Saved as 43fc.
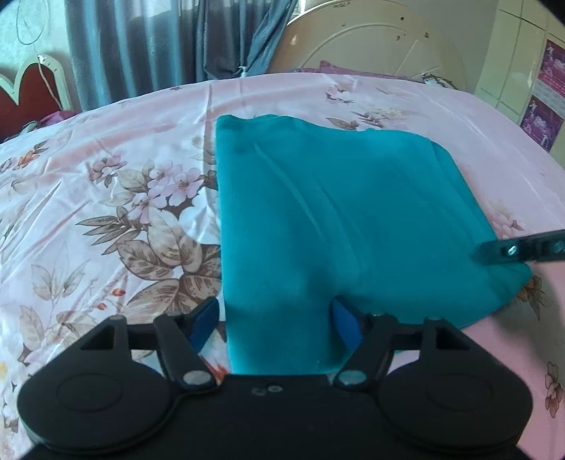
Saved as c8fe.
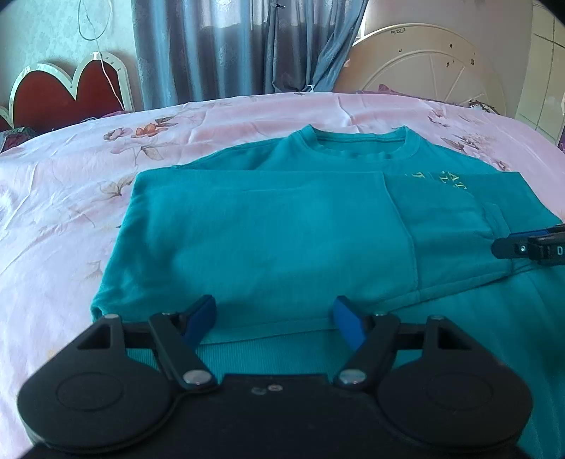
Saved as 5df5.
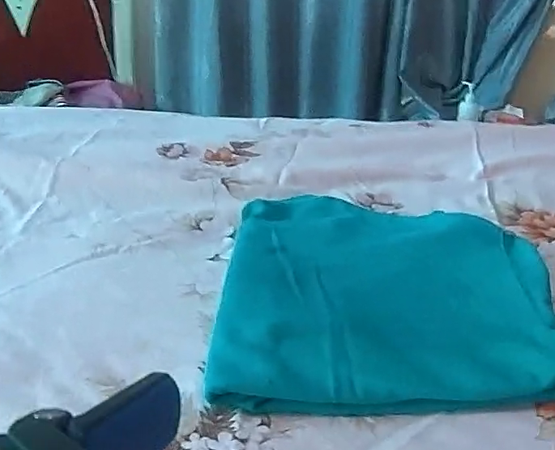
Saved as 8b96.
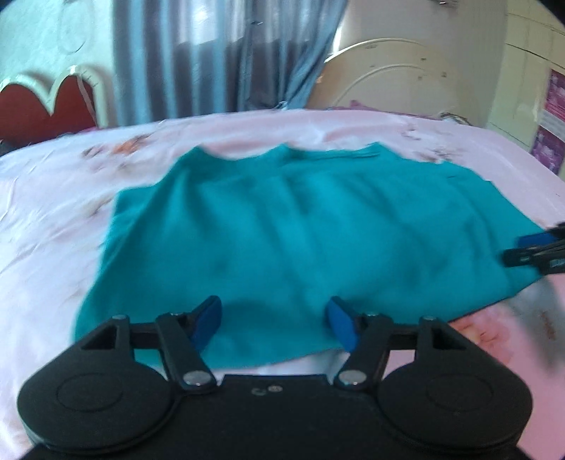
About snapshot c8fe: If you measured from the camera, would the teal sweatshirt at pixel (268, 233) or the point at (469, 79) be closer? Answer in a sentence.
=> Between the teal sweatshirt at pixel (268, 233) and the point at (469, 79), the lens is nearest to the teal sweatshirt at pixel (268, 233).
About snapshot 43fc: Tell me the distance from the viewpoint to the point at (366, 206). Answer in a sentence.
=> The point at (366, 206) is at a depth of 20.0 cm.
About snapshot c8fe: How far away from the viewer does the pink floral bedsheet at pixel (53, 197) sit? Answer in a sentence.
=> The distance between the lens and the pink floral bedsheet at pixel (53, 197) is 24.3 cm.
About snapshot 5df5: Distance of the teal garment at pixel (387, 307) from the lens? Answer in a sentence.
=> The estimated depth of the teal garment at pixel (387, 307) from the camera is 44.2 cm.
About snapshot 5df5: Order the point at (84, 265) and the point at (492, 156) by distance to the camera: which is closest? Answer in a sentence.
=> When the point at (84, 265) and the point at (492, 156) are compared by distance to the camera, the closer is the point at (84, 265).
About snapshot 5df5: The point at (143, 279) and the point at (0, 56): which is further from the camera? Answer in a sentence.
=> Given the point at (143, 279) and the point at (0, 56), the farther one from the lens is the point at (0, 56).
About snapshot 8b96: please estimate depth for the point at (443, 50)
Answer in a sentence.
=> The point at (443, 50) appears at a camera distance of 135.1 cm.
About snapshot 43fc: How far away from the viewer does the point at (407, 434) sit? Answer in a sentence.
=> The picture puts the point at (407, 434) at a depth of 3.9 cm.
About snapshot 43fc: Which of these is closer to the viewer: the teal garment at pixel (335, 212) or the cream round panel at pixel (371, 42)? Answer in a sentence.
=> Comparing how far the teal garment at pixel (335, 212) and the cream round panel at pixel (371, 42) are from the camera, the nearer is the teal garment.
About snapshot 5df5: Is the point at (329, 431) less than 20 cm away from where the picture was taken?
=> no
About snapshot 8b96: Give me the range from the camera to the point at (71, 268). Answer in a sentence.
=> From the lens, the point at (71, 268) is about 17.6 cm away.
